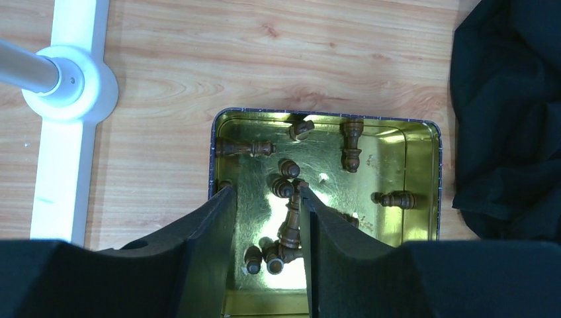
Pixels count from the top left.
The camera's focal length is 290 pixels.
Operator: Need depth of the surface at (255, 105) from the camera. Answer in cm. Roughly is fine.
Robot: 25
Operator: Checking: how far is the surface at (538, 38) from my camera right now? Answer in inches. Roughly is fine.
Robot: 9
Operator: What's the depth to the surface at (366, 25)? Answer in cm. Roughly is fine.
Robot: 26
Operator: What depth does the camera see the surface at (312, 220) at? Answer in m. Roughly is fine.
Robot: 0.10
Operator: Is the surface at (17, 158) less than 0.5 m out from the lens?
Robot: Yes.
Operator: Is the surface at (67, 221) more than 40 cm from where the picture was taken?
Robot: No.
